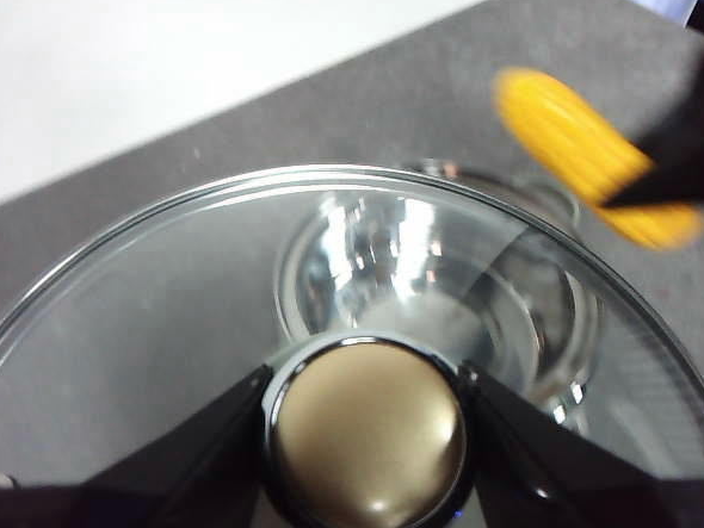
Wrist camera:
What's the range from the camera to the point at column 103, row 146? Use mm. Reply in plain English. That's 661 mm.
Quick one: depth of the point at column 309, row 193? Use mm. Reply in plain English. Estimated at 211 mm.
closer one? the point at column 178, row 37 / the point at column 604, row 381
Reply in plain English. The point at column 604, row 381 is nearer.
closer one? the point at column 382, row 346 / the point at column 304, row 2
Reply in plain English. That would be the point at column 382, row 346.
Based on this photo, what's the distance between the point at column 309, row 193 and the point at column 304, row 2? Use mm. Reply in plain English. About 578 mm apart.
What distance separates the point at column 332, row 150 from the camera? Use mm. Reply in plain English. Depth: 676 mm.
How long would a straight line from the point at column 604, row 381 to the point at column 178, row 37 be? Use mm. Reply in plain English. Looks like 595 mm.
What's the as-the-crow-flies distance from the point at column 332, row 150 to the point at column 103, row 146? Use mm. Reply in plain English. Around 273 mm, point to point.
